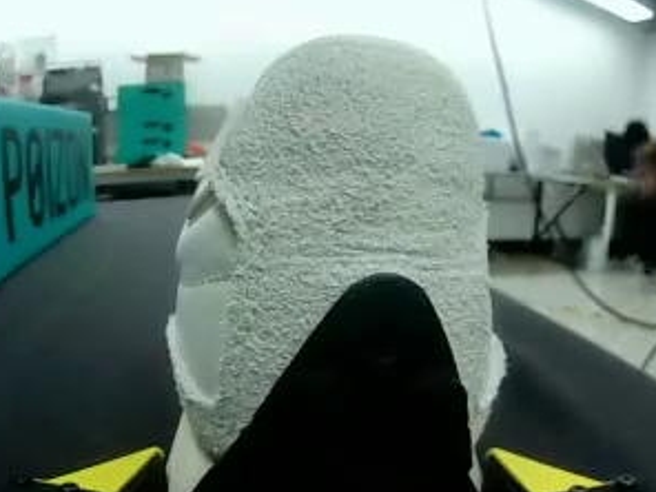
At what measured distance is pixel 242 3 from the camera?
2891 millimetres

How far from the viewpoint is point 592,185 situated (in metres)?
3.314

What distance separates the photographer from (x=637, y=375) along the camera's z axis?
0.649 ft

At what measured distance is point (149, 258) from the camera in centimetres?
41.2

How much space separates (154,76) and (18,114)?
2479mm

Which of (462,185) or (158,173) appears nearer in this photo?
(462,185)

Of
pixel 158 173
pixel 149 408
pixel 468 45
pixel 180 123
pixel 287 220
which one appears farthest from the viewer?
pixel 468 45

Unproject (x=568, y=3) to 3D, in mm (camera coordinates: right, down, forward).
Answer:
(2193, -2282, 3492)

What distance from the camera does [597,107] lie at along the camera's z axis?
147.84 inches

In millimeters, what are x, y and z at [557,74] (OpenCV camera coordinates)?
(2007, -1548, 3589)

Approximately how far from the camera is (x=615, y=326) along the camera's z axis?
2267 mm

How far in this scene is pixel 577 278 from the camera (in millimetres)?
2980

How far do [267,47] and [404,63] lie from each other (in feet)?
10.534

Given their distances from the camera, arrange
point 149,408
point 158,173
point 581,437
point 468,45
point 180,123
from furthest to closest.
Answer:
point 468,45
point 180,123
point 158,173
point 149,408
point 581,437

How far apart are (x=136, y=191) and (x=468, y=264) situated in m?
2.833

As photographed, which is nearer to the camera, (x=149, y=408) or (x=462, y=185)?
(x=462, y=185)

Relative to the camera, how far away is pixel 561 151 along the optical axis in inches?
131.62

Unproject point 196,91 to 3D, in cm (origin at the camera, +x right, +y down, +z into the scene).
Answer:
(-87.5, -104.1, 293.6)

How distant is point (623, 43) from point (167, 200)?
4796 millimetres

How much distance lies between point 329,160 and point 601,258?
392.1cm

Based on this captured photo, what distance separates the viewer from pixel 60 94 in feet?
7.600

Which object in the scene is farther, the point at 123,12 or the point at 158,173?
the point at 123,12

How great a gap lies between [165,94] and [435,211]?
2.841 m
